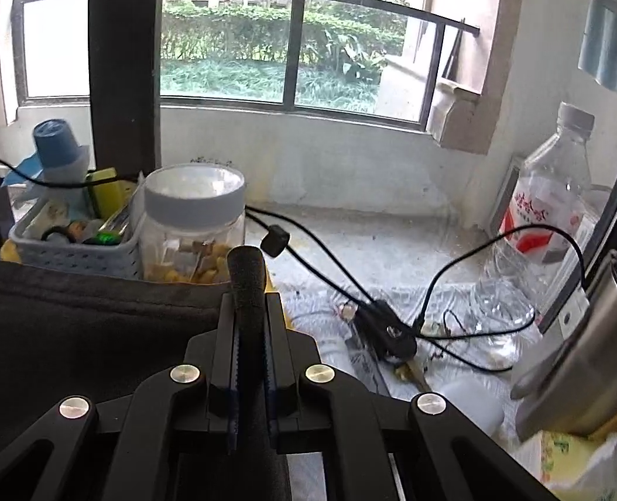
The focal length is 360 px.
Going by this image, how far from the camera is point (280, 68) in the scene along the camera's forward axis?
1.633 meters

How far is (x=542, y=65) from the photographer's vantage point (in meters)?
1.491

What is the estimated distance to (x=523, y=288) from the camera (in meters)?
0.277

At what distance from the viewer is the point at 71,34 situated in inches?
51.55

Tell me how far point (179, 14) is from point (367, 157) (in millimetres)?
1222

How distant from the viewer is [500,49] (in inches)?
57.97

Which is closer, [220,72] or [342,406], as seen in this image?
[342,406]

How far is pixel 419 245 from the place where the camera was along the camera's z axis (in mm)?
1888

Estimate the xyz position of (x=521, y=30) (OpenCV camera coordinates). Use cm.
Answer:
(118.9, -107.5, 139.5)

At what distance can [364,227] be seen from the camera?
6.406ft

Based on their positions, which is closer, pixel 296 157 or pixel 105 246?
pixel 105 246

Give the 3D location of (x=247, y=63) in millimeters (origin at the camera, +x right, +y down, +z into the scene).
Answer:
(-281, -922, 1596)

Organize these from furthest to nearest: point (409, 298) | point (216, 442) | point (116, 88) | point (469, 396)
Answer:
point (409, 298)
point (116, 88)
point (469, 396)
point (216, 442)

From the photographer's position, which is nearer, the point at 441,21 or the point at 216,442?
the point at 216,442

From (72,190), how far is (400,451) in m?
0.259

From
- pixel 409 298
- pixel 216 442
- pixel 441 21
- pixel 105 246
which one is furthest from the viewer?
pixel 441 21

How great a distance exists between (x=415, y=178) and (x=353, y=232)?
490mm

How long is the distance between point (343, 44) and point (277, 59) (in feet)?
1.177

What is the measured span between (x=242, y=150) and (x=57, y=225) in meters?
1.720

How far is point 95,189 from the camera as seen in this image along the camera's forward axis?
23.1cm

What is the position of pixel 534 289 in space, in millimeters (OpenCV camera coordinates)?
(200, 40, 272)

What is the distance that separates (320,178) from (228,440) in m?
1.934

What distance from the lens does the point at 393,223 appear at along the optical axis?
2.025 metres
